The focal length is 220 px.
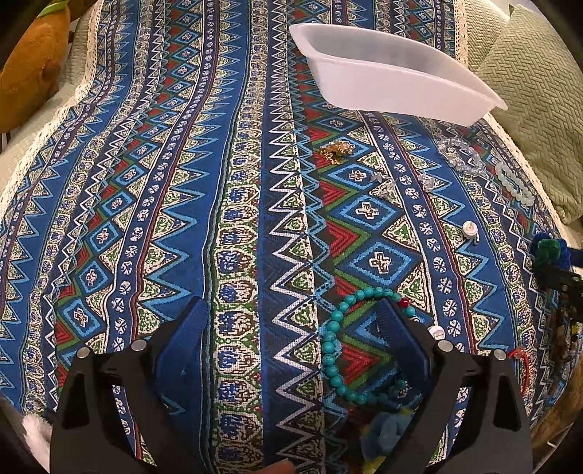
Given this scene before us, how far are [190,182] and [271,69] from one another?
9.27 inches

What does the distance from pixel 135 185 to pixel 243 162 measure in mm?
105

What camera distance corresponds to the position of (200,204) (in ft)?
0.493

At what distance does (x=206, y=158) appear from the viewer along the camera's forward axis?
176 millimetres

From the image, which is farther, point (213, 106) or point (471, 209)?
point (213, 106)

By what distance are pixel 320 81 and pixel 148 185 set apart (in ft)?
0.640

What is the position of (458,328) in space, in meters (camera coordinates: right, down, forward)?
(0.101, 0.054, 0.099)

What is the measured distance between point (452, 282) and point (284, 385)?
0.383 ft

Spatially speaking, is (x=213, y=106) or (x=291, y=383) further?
(x=213, y=106)

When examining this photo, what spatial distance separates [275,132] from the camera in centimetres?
19.0

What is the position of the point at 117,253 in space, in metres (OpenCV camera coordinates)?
(-0.129, 0.011, 0.131)

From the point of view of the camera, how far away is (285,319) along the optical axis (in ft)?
0.361

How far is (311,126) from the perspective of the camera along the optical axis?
0.194 meters

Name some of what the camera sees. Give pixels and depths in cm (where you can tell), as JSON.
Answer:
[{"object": "gold brooch", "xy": [335, 150], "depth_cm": 17.1}, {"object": "white plastic tray", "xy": [396, 91], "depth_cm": 16.9}, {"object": "turquoise bead bracelet", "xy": [333, 350]}, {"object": "white earring", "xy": [469, 230], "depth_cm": 12.4}]

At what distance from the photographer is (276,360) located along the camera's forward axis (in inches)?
3.93

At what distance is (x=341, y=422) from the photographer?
0.080 metres

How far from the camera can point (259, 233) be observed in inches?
5.37

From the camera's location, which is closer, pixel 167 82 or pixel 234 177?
pixel 234 177
